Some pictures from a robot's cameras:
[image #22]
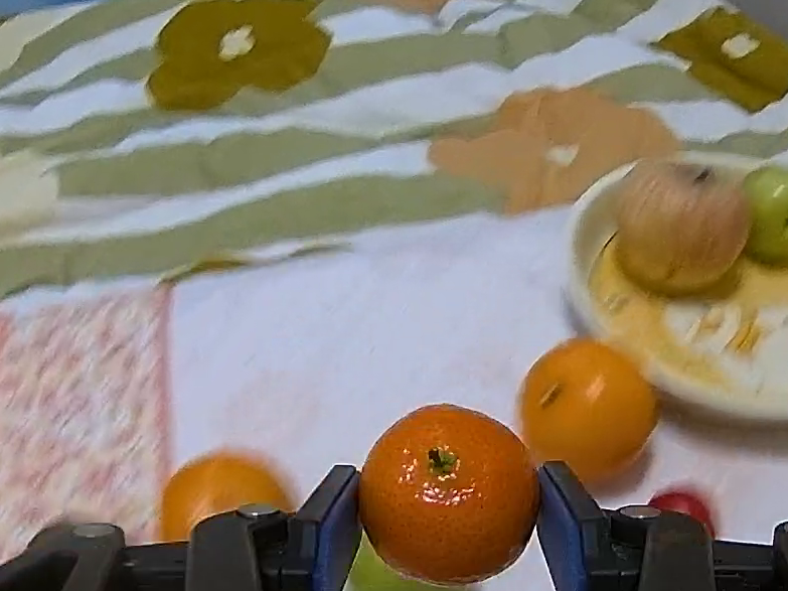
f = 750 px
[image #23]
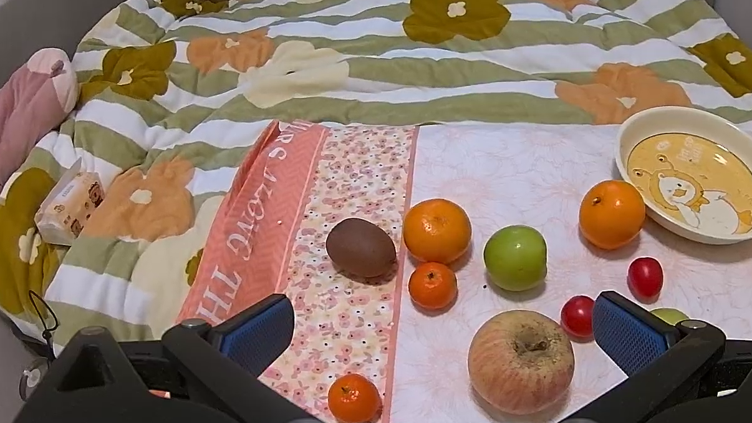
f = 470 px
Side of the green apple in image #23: right.
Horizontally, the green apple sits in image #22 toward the right.
